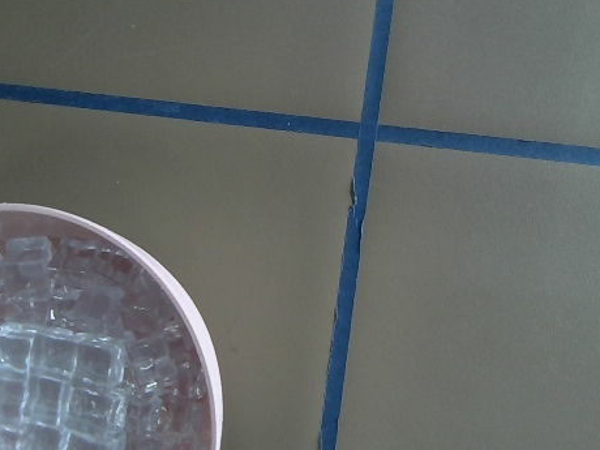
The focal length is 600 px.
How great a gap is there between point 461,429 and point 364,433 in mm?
56

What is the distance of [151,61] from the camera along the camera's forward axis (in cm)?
37.2

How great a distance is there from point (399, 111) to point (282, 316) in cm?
14.1

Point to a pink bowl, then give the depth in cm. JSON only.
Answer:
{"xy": [201, 342], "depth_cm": 27.7}

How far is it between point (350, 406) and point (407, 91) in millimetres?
189

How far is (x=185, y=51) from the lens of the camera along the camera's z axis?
36.9cm

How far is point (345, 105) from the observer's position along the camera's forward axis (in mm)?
358

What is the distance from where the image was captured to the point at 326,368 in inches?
14.22

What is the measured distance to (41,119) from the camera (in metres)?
0.381

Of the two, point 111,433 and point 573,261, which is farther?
point 573,261

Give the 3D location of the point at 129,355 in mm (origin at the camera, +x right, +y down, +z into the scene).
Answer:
(-88, 67, 317)

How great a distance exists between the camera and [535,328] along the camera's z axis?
0.347m

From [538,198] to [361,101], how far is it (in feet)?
0.383

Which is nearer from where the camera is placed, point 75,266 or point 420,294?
point 75,266

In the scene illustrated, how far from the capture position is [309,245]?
0.361 metres

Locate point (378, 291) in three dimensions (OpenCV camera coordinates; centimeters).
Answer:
(4.7, 3.9, 35.7)

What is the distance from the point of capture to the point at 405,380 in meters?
0.356
